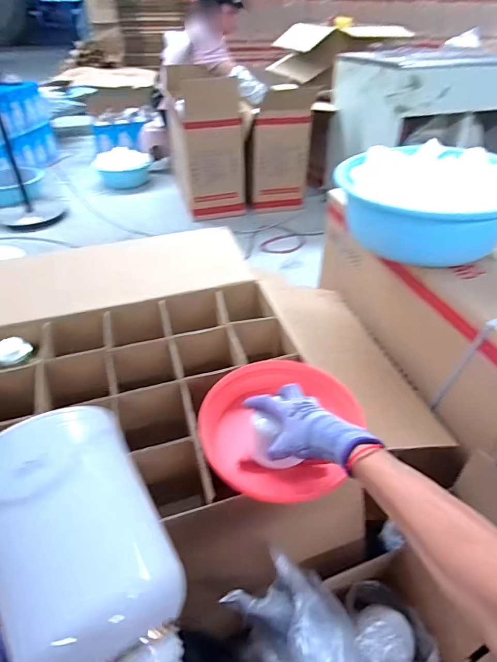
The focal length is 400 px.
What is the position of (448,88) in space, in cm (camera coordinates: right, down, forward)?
(91.2, -110.8, 184.9)

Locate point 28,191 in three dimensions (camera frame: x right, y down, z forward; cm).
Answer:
(-130.1, -82.4, 239.5)

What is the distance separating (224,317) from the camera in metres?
0.848

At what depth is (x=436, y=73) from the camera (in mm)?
1794

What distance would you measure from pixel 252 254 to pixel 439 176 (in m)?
1.207

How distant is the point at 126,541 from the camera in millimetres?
310

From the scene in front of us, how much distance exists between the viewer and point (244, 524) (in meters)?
0.603

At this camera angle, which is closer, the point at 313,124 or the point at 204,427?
the point at 204,427

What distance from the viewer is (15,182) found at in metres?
2.278

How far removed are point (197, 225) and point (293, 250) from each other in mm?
630

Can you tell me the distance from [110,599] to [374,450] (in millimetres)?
267

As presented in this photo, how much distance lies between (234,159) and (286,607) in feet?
6.867

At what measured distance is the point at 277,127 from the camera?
214.9 cm

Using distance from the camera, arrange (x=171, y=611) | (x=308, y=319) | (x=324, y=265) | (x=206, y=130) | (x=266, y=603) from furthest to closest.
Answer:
(x=206, y=130) → (x=324, y=265) → (x=308, y=319) → (x=266, y=603) → (x=171, y=611)

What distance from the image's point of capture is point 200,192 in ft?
7.259

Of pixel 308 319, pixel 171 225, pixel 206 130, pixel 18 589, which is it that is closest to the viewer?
pixel 18 589

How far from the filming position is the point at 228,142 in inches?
83.35

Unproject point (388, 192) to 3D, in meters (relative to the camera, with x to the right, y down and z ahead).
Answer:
(0.292, -0.289, 0.846)

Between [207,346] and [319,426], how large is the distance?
385 millimetres

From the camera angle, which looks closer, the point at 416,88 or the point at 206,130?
the point at 416,88

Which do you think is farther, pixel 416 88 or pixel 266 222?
pixel 266 222

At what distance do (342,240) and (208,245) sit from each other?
1.164ft

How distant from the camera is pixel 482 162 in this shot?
85.2 cm
